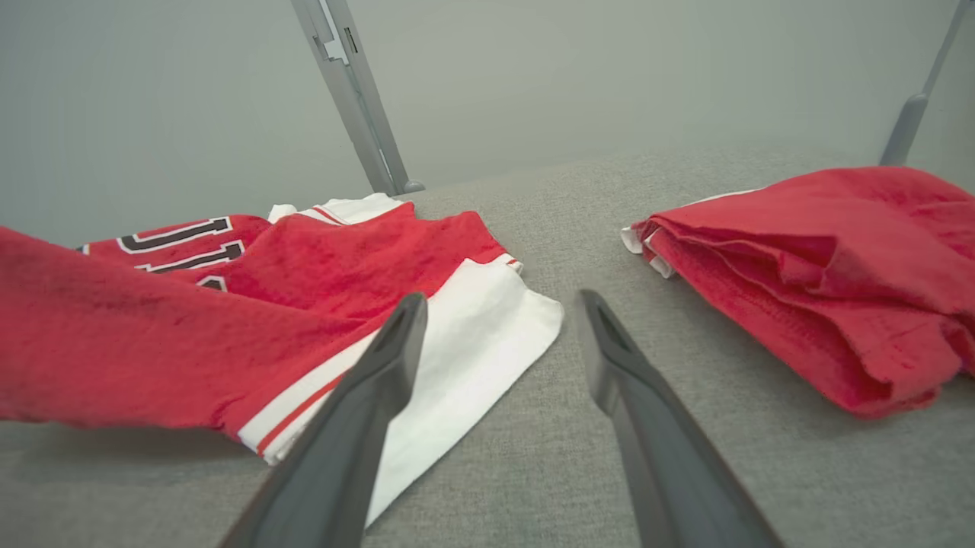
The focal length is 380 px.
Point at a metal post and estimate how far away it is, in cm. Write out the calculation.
Position in the image: (355, 99)
Opposite edges: (335, 103), (376, 86)
Apparent size = √((376 − 335)² + (103 − 86)²) = 44 px
Actual size ≈ 7.4 cm
Distance from the camera = focal length × actual size / apparent size = 380 × 7.4 / 44 = 63.9 cm
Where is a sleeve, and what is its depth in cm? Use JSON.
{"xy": [471, 336], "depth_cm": 18.8}
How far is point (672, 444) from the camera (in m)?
0.07
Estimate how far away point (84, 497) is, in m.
0.17
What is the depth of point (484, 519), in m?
0.14
